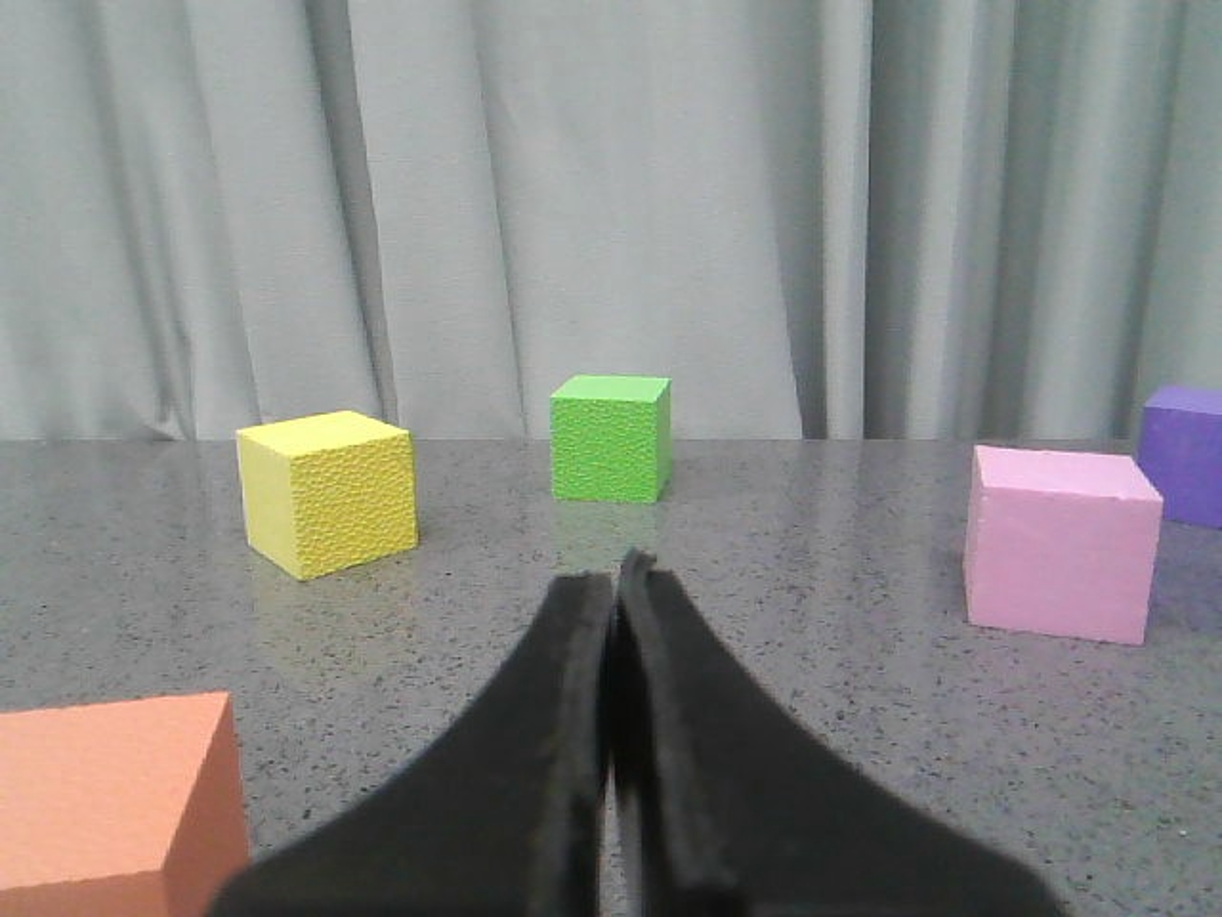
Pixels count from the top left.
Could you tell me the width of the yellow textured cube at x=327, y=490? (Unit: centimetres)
8.5 cm

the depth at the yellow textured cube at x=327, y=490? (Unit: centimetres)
42.7 cm

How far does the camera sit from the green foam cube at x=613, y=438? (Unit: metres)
0.518 m

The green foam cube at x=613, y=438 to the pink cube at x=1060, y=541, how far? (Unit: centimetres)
23.5 cm

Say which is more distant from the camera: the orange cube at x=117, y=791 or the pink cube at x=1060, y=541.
The pink cube

